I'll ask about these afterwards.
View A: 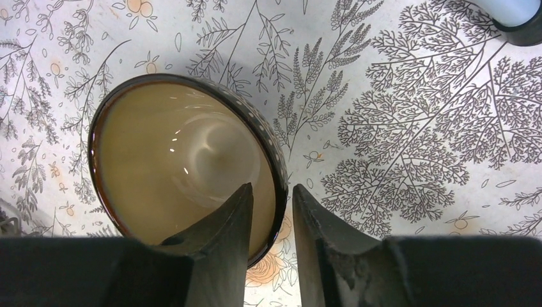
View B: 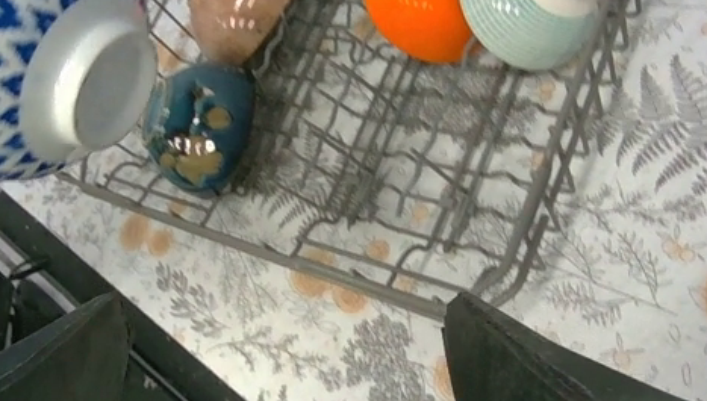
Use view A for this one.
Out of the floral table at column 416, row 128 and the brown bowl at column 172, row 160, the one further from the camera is the brown bowl.
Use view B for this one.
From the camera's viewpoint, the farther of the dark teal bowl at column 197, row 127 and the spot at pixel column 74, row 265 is the spot at pixel column 74, row 265.
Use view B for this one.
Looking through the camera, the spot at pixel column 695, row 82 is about 464 mm away.
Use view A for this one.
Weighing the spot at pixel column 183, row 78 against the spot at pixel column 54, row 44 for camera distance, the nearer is the spot at pixel column 183, row 78.
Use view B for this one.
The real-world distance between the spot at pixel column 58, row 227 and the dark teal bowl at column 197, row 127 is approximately 279 mm.
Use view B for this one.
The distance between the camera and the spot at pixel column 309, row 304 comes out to 518 mm.
